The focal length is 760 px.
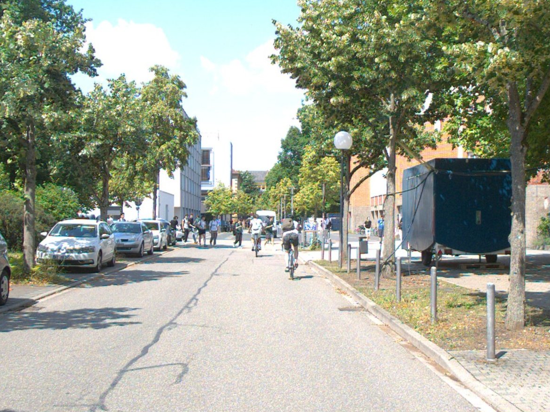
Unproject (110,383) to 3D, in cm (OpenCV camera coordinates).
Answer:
(-153, 157, 703)

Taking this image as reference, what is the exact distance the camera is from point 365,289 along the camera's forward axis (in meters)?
15.8

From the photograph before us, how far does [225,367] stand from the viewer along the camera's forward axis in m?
7.82

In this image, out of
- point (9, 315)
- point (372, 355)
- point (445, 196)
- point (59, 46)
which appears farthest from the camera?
point (445, 196)

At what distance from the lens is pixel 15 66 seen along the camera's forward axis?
17.1 meters

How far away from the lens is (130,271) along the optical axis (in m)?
23.3

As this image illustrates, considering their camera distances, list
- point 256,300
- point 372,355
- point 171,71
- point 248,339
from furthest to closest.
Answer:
point 171,71 → point 256,300 → point 248,339 → point 372,355

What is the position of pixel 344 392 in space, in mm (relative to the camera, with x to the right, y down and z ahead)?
(623, 1595, 6760)

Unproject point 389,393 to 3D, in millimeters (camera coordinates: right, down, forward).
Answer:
(1010, 1580, 6637)

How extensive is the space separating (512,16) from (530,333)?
3739 millimetres

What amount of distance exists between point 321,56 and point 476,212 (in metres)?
6.52

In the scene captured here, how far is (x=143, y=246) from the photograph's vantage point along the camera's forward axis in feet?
101

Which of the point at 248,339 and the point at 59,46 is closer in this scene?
the point at 248,339

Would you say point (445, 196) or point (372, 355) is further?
point (445, 196)

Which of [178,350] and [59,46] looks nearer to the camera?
[178,350]

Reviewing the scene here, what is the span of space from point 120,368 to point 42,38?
11933 millimetres

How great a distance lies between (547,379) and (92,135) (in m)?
21.1

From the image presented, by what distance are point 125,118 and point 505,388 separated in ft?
71.0

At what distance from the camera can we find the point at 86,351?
28.9 feet

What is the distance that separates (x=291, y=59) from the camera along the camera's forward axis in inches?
732

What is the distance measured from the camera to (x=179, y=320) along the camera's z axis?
38.2 feet

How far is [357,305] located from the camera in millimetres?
14228

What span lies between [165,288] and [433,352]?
984cm
